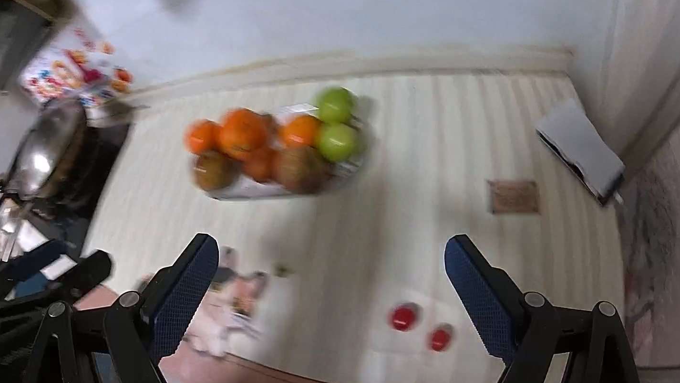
Measured point to point, the green apple @ (336,103) and the small brown card @ (511,197) are 269 millimetres apart.
To fit around the green apple @ (336,103), the fingers should spread 53 millimetres.
